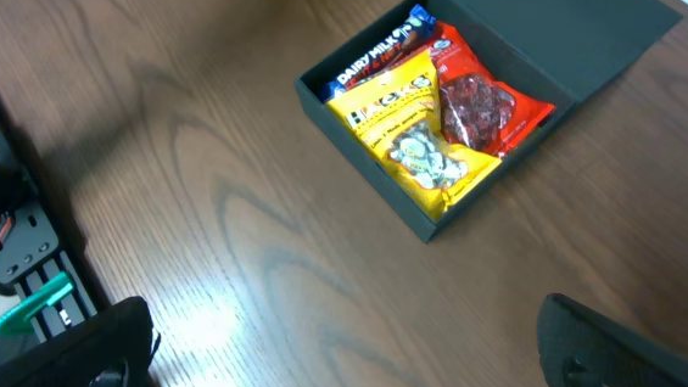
Question: Please give distance of the point at (546, 364) from the point at (348, 381). (in centimeters) Answer in JSON.
Answer: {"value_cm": 31.6}

Question: Estimate the true distance between the point at (71, 185) and the point at (223, 216). (in centimeters) Answer in JSON.
Answer: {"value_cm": 19.4}

Question: Report the depth value at the point at (156, 162). (in centimeters) Answer in JSON.
Answer: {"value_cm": 45.8}

Question: How far apart, point to point, are the point at (402, 6) and the point at (156, 162)? (in centimeters) Answer in JSON.
Answer: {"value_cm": 32.8}

Question: How far away does the point at (616, 140) sit from the point where this was shot? (in centimeters) Answer in JSON.
Answer: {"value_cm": 42.9}

